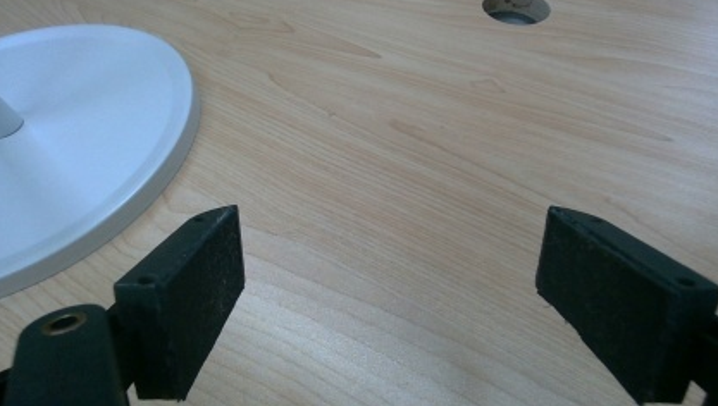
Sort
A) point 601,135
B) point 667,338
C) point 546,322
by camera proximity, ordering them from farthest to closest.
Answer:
point 601,135, point 546,322, point 667,338

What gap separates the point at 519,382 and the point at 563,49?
0.723ft

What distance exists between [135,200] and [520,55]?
0.248m

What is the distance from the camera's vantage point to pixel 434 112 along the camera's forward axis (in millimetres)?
221

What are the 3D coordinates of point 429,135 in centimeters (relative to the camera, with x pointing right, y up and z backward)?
(4.0, 3.8, -21.1)

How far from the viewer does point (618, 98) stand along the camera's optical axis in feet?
0.730

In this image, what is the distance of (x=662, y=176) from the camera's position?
0.620ft

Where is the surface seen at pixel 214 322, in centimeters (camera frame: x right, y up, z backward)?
(-3.2, -2.7, -8.3)

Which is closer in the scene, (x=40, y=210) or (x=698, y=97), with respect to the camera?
(x=40, y=210)

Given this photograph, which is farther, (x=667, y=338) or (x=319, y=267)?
(x=319, y=267)

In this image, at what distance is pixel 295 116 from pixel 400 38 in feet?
0.337

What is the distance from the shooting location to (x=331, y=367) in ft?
0.469

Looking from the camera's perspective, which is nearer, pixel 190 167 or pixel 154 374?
pixel 154 374

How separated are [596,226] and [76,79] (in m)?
0.288

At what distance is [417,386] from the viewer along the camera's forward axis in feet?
0.454

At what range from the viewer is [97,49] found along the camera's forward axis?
0.822ft

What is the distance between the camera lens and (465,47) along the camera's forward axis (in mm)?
256

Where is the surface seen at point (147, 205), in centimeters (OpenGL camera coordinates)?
(-10.6, -0.1, -18.7)

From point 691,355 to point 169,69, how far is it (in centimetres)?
27.0

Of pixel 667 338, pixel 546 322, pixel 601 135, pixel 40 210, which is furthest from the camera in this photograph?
pixel 601 135

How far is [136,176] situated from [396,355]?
15.2 centimetres

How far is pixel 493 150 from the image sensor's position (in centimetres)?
20.2

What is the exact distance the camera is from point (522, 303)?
15.5cm
